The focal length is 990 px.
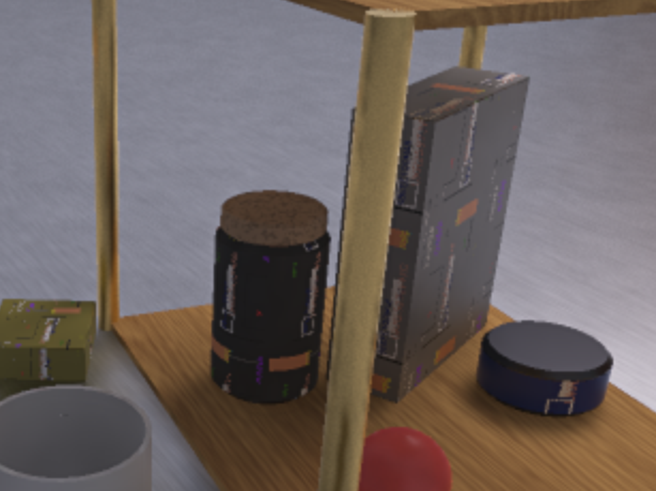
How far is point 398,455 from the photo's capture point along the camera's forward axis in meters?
0.552

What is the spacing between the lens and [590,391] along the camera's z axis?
2.320ft

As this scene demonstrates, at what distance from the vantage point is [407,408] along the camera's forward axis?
703 mm

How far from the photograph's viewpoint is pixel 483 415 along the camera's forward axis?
70.5cm

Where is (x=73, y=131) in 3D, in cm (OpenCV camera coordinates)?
(-34.5, -15.9, 132.7)

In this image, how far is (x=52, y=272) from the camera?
88.7cm

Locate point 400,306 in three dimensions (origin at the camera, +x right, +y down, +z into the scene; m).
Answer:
(0.046, 0.041, 0.683)

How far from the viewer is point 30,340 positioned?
2.299 feet

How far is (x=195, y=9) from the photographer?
2304 millimetres

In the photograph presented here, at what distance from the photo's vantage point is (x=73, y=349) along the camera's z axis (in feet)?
2.282

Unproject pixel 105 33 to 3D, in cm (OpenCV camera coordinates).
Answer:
(-15.7, -15.2, 69.9)

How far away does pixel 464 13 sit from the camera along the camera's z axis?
1.307 feet
